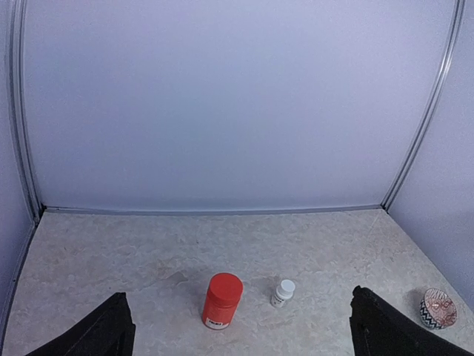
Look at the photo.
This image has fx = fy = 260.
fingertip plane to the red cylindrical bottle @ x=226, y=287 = 197 millimetres
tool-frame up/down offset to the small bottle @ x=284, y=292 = down 295 millimetres
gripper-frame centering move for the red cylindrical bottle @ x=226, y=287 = left 17 millimetres and down 220 millimetres
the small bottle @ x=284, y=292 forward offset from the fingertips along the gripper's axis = 244 millimetres
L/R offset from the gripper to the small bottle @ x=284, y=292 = right 84 millimetres
